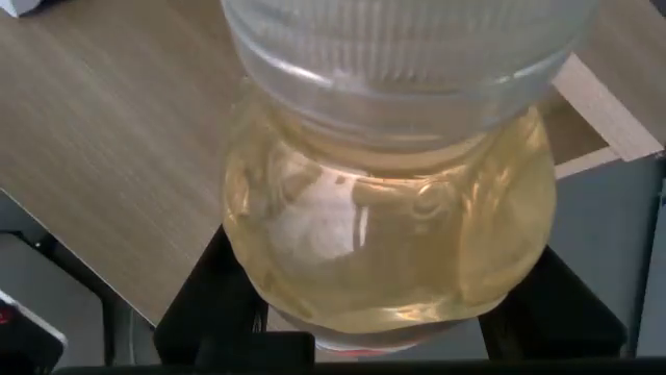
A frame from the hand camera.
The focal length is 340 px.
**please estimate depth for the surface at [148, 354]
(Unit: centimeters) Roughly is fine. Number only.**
89

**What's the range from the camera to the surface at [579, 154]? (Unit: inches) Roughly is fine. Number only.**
12

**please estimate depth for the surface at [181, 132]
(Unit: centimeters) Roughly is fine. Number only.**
39

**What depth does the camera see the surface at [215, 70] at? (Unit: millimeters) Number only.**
437

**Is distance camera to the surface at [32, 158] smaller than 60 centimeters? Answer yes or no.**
Yes.

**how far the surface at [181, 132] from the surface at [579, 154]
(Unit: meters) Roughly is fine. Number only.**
0.41

